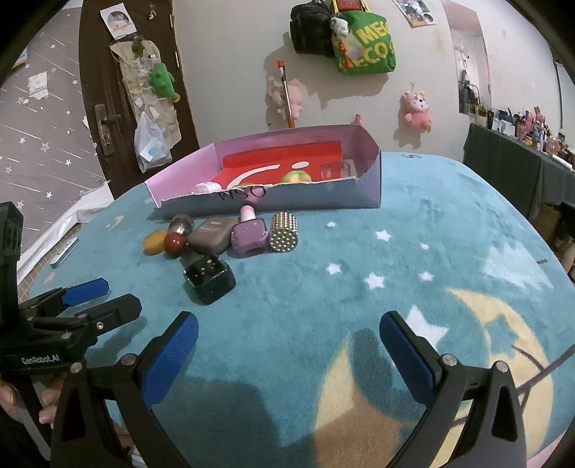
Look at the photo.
I'm curious how long the studded cylinder is.
=> 1.5 inches.
width of the studded cylinder?
=> 1.0 inches.
Could you estimate how far the pink-walled box is from the camera?
=> 12.5 inches.
